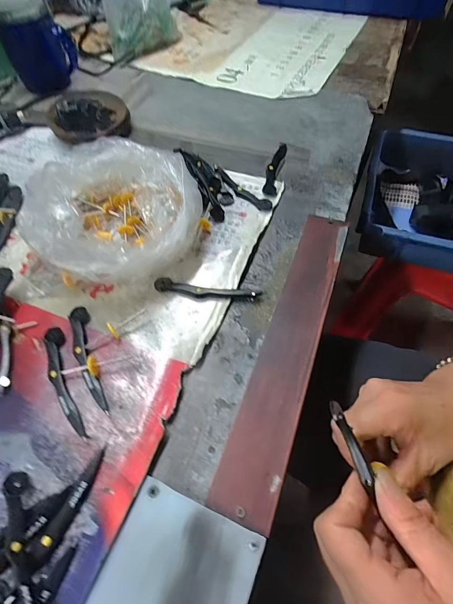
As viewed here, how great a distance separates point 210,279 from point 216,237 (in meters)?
0.061

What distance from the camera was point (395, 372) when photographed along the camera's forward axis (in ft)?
1.472

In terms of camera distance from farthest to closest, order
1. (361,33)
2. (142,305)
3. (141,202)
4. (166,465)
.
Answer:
(361,33) > (141,202) > (142,305) > (166,465)

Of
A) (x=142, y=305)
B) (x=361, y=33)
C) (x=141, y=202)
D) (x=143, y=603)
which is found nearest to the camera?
(x=143, y=603)

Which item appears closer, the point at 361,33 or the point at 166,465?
the point at 166,465

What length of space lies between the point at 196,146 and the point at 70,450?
0.418 meters

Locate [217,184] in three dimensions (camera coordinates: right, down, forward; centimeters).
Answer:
(-1.2, -15.1, 43.8)

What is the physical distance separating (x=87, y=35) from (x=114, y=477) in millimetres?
830

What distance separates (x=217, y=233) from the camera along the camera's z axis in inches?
15.78

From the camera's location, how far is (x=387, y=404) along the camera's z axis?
0.239 meters

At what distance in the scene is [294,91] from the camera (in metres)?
0.559

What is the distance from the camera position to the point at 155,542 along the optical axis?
0.778ft

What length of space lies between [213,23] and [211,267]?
2.155 feet

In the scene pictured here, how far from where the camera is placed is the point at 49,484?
26.4 centimetres

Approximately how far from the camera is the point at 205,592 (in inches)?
8.79

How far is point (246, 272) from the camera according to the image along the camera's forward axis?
0.369 metres

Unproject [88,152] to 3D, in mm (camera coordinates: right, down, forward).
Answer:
(-161, -173, 396)

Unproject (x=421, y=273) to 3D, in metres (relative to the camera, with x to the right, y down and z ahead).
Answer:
(0.333, -0.048, 0.581)

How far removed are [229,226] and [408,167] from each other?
0.478 meters

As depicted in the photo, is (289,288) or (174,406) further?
(289,288)

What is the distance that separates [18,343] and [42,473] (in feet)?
0.418

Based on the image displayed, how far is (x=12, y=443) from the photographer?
0.280 meters

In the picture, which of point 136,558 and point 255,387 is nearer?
point 136,558
